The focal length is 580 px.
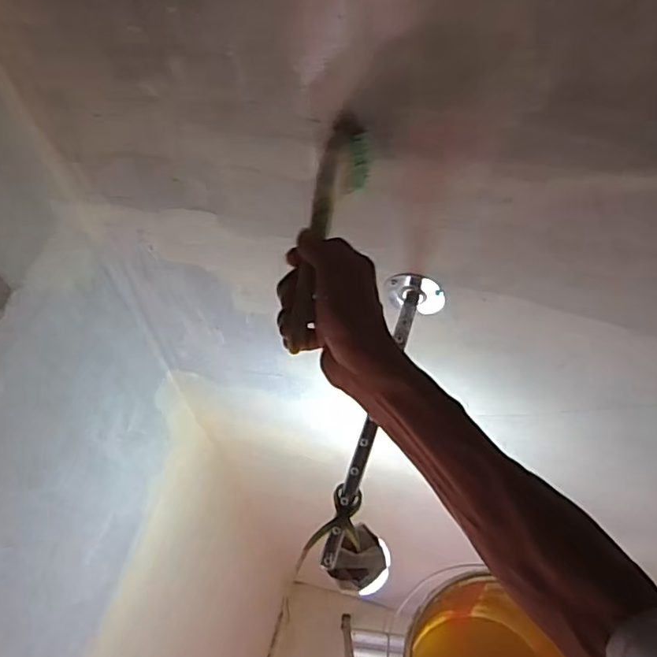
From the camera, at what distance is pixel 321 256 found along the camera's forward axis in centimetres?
43.4

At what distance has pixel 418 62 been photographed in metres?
0.426

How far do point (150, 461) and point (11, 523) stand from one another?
1.091ft

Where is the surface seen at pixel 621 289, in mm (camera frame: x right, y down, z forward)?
(285, -36, 567)

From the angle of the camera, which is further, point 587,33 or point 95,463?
point 95,463

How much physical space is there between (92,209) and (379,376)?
44.2 centimetres

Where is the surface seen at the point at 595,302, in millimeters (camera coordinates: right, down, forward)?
(272, -24, 596)

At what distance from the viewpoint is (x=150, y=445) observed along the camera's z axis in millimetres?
973

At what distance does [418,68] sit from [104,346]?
548mm

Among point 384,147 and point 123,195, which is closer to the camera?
point 384,147

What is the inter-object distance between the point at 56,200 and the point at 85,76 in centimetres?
17.2

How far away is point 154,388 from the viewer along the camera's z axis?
0.951 m

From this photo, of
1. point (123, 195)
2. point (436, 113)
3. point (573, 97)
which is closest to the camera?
point (573, 97)

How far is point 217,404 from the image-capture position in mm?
1182

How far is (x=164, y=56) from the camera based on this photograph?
0.479 m

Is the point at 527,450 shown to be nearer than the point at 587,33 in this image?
No

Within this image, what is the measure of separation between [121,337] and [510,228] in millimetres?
544

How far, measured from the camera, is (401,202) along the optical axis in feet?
1.774

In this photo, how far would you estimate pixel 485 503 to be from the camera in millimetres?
377

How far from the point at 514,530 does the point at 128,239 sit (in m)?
0.549

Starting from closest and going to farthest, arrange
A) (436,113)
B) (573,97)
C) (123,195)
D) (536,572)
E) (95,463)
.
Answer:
(536,572), (573,97), (436,113), (123,195), (95,463)

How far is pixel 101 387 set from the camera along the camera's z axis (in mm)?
796

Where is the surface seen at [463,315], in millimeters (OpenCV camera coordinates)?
(153, -13, 661)
